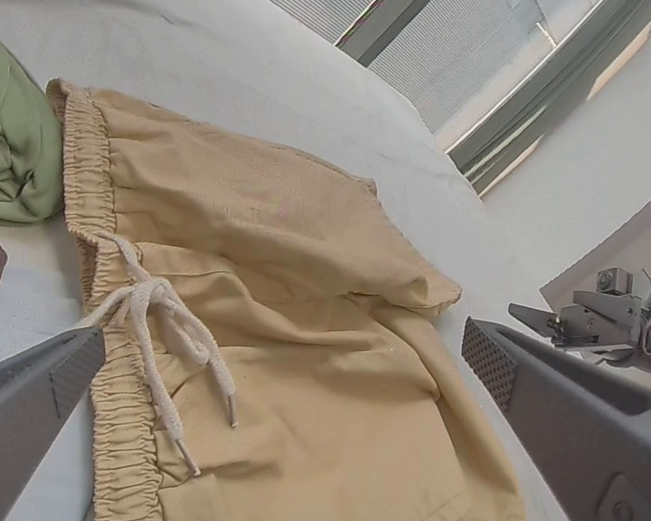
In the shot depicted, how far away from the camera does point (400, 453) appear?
315 mm

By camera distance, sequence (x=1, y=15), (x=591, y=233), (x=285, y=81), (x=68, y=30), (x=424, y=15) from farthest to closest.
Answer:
1. (x=591, y=233)
2. (x=424, y=15)
3. (x=285, y=81)
4. (x=68, y=30)
5. (x=1, y=15)

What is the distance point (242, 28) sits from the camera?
641mm

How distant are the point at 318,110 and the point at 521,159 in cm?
182.3

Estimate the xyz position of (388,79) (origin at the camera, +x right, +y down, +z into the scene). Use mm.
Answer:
(290, -768, 1542)

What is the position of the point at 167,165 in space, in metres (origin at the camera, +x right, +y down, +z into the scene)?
(-0.102, -0.058, 0.231)

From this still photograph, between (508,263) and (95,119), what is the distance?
1.02m

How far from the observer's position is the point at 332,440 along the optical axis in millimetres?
286

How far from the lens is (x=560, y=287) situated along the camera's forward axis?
204.2cm

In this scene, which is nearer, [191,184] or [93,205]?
[93,205]

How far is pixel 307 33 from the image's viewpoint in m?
1.05

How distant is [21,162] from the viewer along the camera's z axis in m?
0.18

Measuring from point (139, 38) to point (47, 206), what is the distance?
28.4 centimetres

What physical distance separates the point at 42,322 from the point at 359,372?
22.7 centimetres

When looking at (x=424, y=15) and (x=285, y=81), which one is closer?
(x=285, y=81)

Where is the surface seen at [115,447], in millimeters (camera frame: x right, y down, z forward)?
(-92, 92, 163)

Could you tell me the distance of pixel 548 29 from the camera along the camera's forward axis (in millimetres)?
1653

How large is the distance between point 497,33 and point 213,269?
190.9cm

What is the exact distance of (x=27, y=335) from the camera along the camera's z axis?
0.16m

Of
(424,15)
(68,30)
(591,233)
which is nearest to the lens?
(68,30)

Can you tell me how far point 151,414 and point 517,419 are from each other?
0.17 m

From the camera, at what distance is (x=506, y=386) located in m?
0.09

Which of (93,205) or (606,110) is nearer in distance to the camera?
(93,205)
